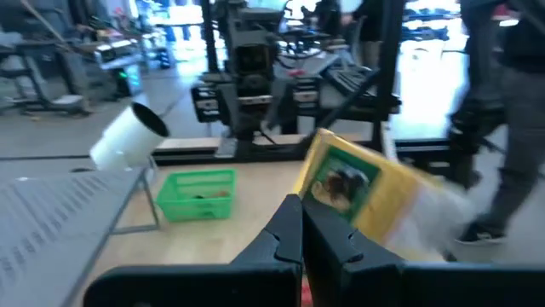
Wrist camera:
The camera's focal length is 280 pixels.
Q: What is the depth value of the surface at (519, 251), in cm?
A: 143.9
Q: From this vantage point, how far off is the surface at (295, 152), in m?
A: 0.757
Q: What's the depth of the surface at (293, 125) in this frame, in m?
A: 1.047
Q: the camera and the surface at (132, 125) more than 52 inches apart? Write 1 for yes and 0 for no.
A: 0
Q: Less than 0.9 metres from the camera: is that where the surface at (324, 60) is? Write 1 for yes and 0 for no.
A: 0
